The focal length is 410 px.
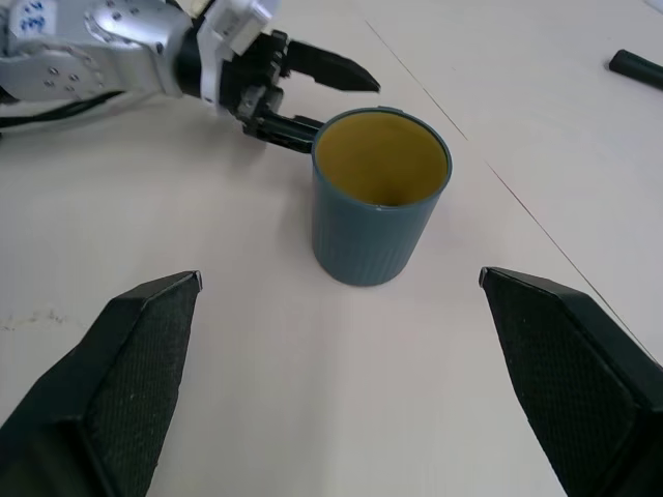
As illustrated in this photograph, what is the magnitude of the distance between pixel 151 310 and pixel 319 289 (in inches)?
8.13

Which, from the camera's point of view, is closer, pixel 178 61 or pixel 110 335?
pixel 110 335

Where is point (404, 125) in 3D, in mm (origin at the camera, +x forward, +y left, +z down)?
(250, -48, -74)

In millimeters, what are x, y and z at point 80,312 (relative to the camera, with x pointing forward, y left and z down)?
(262, 157, 42)

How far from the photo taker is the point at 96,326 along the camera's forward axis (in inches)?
2.73

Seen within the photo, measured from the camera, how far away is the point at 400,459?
22.4 centimetres

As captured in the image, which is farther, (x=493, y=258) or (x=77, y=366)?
(x=493, y=258)

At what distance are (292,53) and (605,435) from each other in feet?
0.915

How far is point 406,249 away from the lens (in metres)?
0.255

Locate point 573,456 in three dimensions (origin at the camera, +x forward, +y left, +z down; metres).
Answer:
(0.069, -0.042, 0.036)

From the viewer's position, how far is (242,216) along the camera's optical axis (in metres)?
0.308

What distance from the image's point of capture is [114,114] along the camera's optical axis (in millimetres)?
352

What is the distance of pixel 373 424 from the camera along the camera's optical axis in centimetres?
23.4

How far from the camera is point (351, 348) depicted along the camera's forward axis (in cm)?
25.8

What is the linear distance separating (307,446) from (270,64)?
23.0cm

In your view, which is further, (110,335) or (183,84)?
(183,84)

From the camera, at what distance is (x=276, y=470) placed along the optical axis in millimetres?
218

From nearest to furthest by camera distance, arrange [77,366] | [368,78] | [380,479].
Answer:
[77,366] < [380,479] < [368,78]

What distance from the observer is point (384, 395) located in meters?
0.243

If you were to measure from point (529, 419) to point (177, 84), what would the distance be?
0.272 meters

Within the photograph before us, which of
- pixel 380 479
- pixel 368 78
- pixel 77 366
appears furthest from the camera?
pixel 368 78

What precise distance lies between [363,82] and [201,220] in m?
0.153

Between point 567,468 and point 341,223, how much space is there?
0.173 meters
